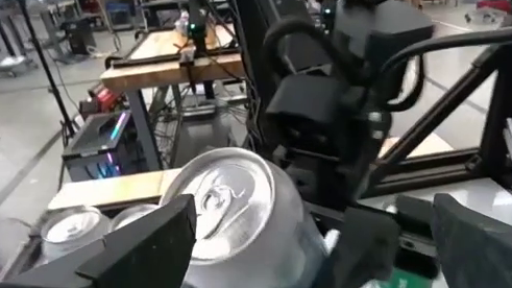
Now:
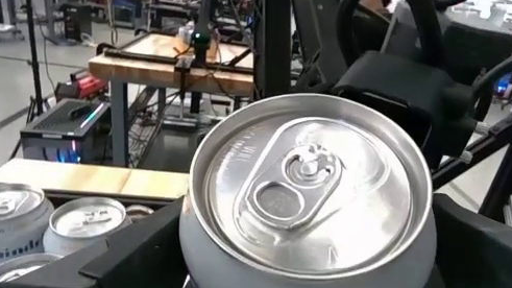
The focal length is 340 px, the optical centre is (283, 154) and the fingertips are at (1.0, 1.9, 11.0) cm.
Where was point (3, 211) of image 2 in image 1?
[75, 231]
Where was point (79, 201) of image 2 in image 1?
[128, 211]
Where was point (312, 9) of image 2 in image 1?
[271, 5]
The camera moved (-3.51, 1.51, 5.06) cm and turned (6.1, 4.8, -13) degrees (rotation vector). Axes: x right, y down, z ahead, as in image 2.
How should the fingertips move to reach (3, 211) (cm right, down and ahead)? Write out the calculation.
In image 1: (75, 231)
Lens distortion: small
Without the rotation = (75, 231) rotated by (-6.1, -4.8, 13) degrees = (11, 219)
Parallax in x = 11 - 3 = 8 px, too small to triangulate
Depth by eye ≈ 25.6 cm
Right of the camera ≈ -21.4 cm
Down from the camera ≈ 4.4 cm
From the fingertips = (right, down, depth) - fingertips = (-21.4, 4.4, 25.6) - (1.0, 1.9, 11.0) = (-22.4, 2.5, 14.6) cm
Between the fingers? no
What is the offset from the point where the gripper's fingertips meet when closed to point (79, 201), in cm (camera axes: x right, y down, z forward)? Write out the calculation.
In image 1: (128, 211)
Lens distortion: small, but the shift is too small to rely on once the turn is undone
Depth by eye ≈ 28.1 cm
Right of the camera ≈ -17.1 cm
Down from the camera ≈ 4.0 cm
From the fingertips = (right, down, depth) - fingertips = (-17.1, 4.0, 28.1) - (1.0, 1.9, 11.0) = (-18.1, 2.1, 17.1) cm
Between the fingers? no
